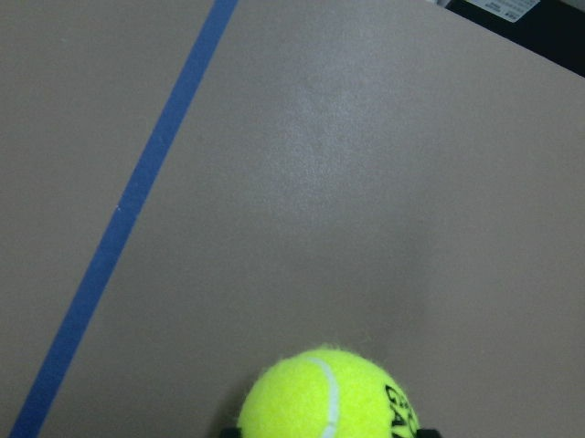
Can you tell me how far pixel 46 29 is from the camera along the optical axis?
7.61 inches

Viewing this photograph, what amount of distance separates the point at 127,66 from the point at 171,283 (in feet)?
0.341

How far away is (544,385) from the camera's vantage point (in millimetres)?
214

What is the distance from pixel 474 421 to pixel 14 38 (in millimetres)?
280

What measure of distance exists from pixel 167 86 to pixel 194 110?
1.7cm

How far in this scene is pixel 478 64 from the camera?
236mm

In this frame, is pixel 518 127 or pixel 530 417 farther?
pixel 518 127

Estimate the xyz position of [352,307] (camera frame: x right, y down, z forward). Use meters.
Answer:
(0.028, 0.043, 0.201)

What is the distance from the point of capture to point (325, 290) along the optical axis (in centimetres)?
20.0

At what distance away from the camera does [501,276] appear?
0.219 meters

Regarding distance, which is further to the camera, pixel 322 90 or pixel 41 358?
pixel 322 90

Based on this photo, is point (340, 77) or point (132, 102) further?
point (340, 77)

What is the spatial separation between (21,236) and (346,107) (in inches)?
6.36

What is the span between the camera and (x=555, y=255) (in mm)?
227

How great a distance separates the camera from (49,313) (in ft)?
0.578

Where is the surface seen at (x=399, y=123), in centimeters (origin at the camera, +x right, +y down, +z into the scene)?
(5.6, -4.9, 22.1)

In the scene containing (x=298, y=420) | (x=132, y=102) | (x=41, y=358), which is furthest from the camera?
(x=132, y=102)

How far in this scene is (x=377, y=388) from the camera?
0.143m

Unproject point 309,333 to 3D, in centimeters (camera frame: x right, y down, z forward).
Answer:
(0.8, 5.4, 19.5)

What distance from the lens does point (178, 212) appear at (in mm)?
192

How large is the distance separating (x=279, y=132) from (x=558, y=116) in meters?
0.164

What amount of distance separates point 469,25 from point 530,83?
0.049 m

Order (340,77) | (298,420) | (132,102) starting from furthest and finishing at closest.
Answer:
(340,77) → (132,102) → (298,420)
